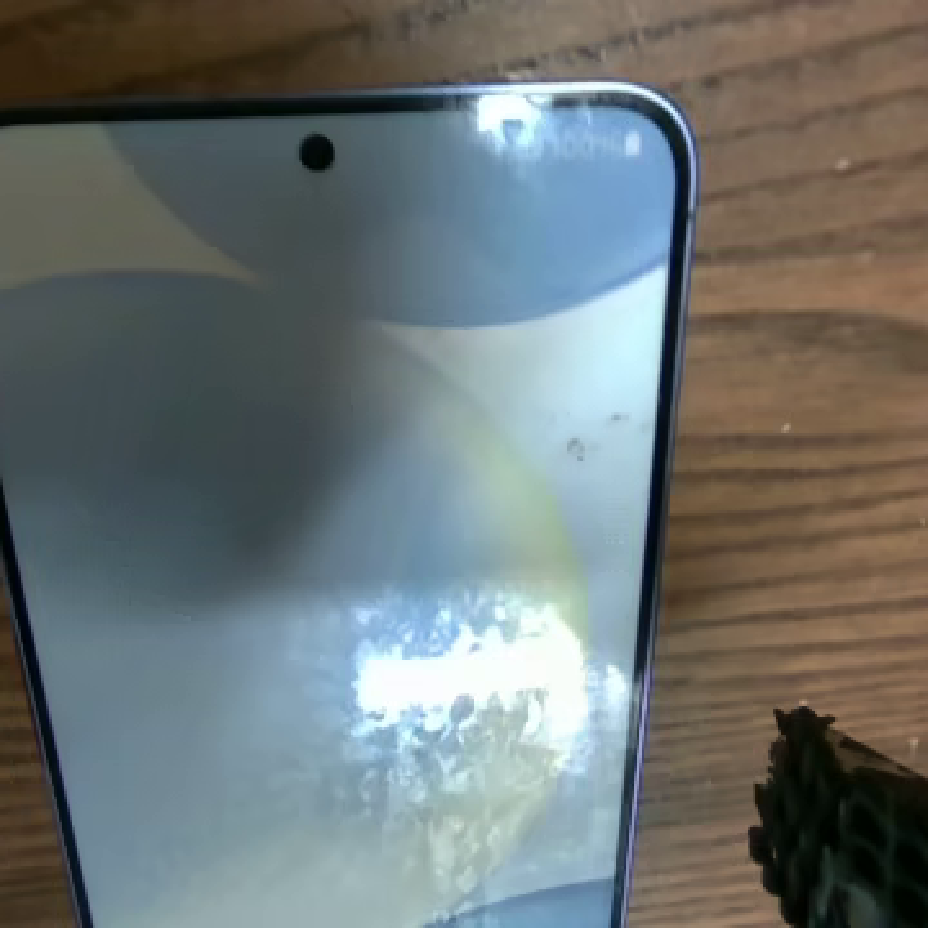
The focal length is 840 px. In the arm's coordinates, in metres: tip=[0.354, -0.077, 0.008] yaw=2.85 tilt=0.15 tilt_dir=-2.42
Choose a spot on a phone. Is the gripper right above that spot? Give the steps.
Phone: pixel (315, 300)
Spot straight below the gripper: (368, 697)
Error right in the picture: about -0.006 m
Error up in the picture: about 0.050 m
Picture right, in the arm's axes = (cos(yaw), sin(yaw)) = (cos(2.85), sin(2.85)) = (-0.958, 0.287)
Picture up, in the arm's axes = (-sin(yaw), cos(yaw)) = (-0.287, -0.958)
Move = error right * picture right + error up * picture up = -0.006 * (-0.958, 0.287) + 0.050 * (-0.287, -0.958) = (-0.009, -0.050) m
Goal = tip + move = (0.354, -0.077) + (-0.009, -0.050) = (0.345, -0.127) m
Distance to move = sqrt((-0.009)^2 + (-0.050)^2) = 0.051 m
Lined up (within 0.02 m)? 0.051 >= 0.02, so no
